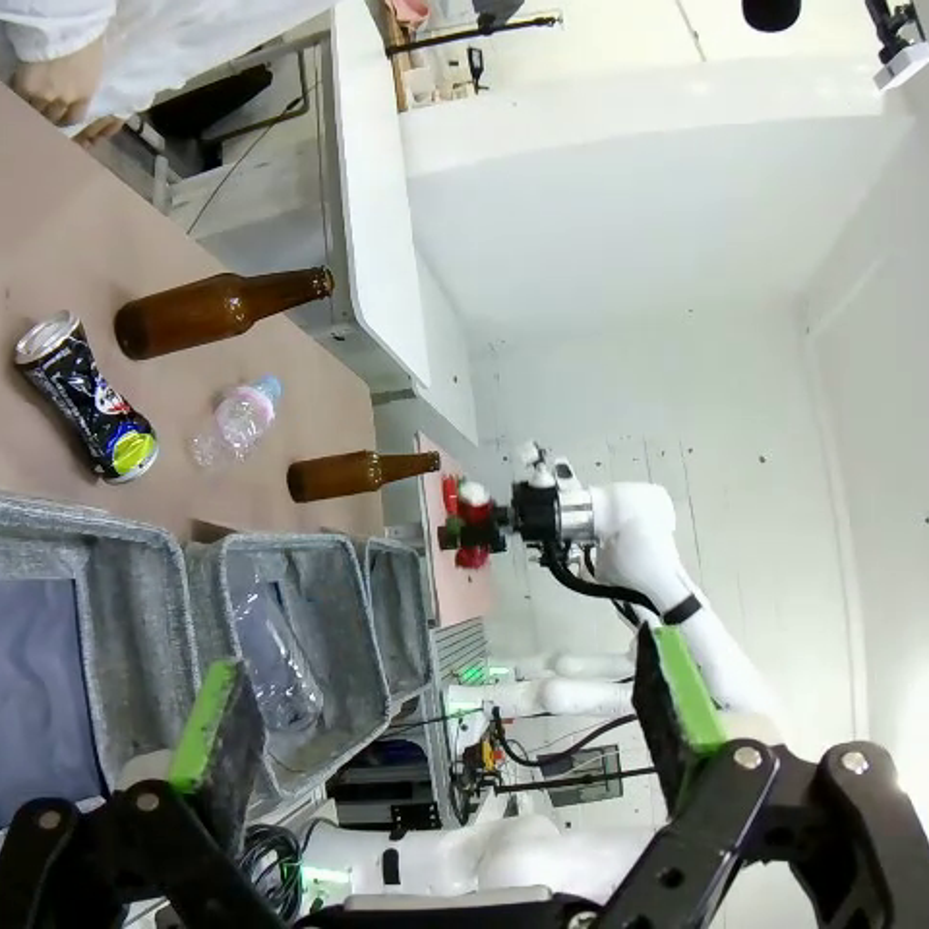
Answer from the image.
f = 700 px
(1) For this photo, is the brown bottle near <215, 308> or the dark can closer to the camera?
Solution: the dark can
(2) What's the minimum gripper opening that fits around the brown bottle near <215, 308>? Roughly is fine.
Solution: approx. 5 cm
